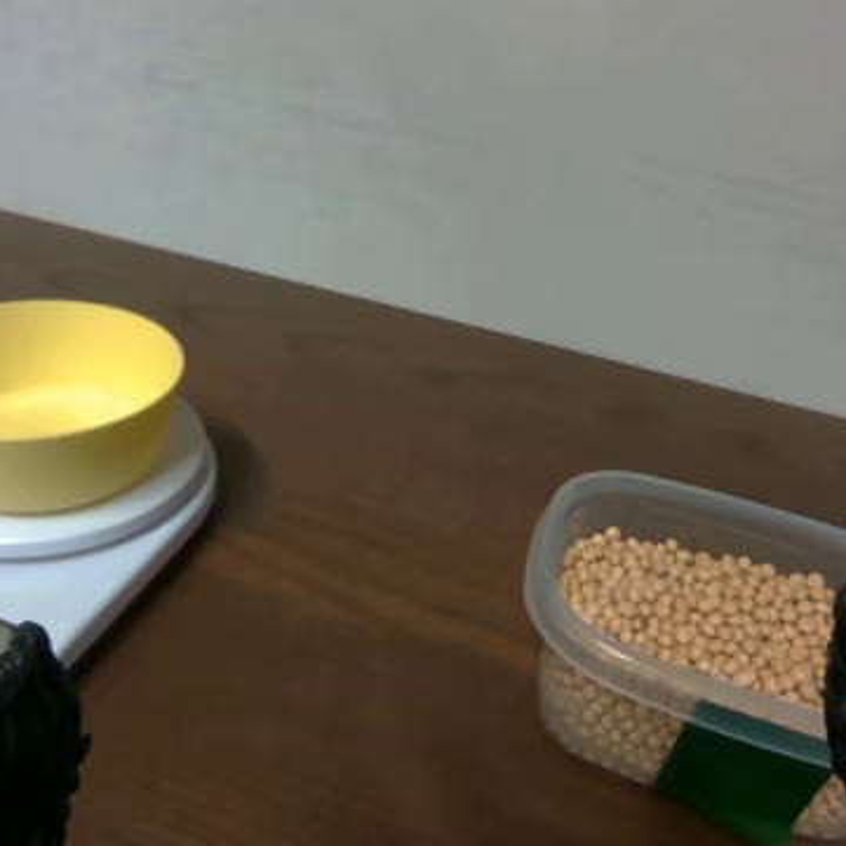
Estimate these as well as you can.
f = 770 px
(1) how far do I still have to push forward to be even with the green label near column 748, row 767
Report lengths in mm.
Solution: 98 mm
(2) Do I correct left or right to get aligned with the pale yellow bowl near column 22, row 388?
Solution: Left
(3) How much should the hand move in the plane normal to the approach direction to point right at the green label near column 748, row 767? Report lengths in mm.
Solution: Right by 100 mm and down by 125 mm
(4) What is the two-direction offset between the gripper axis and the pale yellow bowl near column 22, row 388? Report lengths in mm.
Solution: Left by 194 mm and down by 66 mm
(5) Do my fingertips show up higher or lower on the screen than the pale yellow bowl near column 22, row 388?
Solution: Lower
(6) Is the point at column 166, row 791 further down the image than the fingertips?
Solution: Yes
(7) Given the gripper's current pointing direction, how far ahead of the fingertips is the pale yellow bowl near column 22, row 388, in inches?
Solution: 10.3 in
